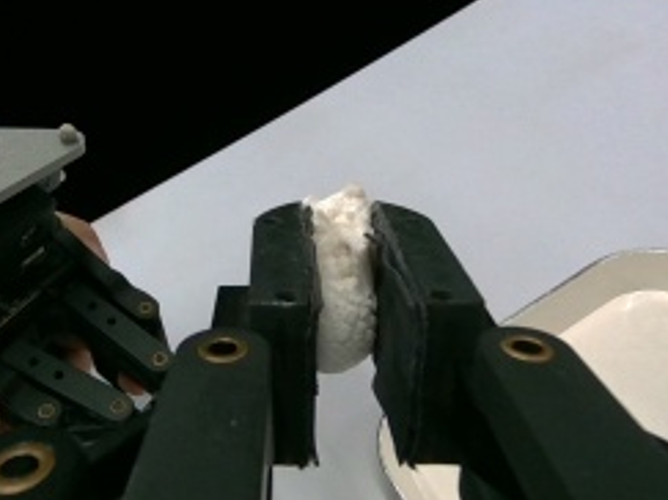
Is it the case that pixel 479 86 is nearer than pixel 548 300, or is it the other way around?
pixel 548 300

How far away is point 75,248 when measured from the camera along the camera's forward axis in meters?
0.22

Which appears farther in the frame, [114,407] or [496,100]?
[496,100]

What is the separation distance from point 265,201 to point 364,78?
174 millimetres

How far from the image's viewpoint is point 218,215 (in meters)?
0.44

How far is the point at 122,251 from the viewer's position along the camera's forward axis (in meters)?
0.45

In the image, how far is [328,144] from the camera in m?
0.46

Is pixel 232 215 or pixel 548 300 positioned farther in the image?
pixel 232 215

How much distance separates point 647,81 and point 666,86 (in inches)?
0.55

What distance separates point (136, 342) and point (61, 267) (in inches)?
1.58

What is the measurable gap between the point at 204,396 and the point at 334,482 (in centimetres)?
20.6

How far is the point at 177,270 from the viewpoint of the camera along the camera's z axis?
40.8 cm

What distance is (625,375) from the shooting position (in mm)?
239

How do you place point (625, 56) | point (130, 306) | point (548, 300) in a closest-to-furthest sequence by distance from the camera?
point (130, 306)
point (548, 300)
point (625, 56)

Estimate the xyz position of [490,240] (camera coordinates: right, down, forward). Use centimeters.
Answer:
(8.1, -0.6, 32.1)

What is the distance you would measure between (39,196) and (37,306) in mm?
42

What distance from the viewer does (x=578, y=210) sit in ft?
1.03

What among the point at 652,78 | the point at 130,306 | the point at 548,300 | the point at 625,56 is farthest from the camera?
the point at 625,56

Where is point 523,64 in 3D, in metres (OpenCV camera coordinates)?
(0.138, -0.137, 0.444)

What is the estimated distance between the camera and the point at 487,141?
1.271ft

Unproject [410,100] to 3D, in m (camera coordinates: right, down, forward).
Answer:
(0.059, -0.117, 0.466)

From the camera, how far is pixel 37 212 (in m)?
0.19

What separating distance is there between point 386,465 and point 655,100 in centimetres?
26.9
